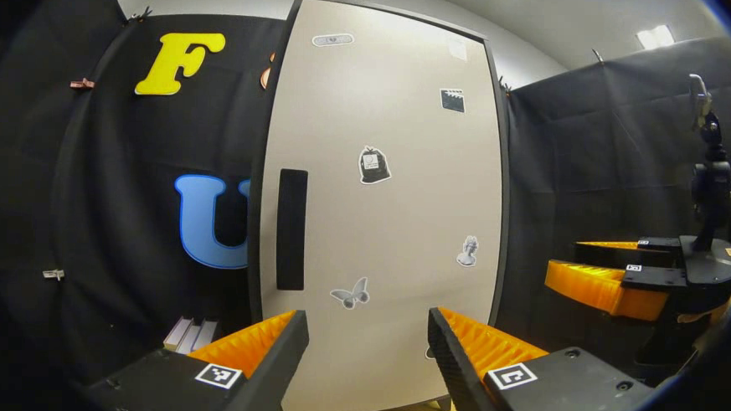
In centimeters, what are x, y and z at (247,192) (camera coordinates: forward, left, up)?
(72.2, 34.2, 3.7)

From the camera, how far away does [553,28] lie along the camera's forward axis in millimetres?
1262

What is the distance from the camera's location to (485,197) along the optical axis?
1.246 ft

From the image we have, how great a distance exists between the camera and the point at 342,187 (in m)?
0.33

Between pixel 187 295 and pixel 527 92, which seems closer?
pixel 187 295

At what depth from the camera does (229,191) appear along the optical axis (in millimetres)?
702

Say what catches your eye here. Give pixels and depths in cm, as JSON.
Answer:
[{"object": "dark vertical handle", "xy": [291, 228], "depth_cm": 30.9}, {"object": "cabinet door", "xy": [383, 216], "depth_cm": 34.2}]

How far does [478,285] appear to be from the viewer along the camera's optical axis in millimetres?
378

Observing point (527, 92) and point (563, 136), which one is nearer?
point (563, 136)

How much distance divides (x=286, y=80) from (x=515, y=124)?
136.8 centimetres

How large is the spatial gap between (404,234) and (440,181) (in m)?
0.10

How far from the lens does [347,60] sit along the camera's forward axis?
332 millimetres

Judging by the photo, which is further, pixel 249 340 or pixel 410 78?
pixel 410 78

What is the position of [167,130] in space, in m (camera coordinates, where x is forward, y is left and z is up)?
(0.628, 0.610, 0.248)

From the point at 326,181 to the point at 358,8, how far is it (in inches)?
13.79

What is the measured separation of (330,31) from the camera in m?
0.33

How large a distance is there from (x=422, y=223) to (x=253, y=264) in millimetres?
227

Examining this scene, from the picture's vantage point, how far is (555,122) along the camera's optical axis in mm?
1060
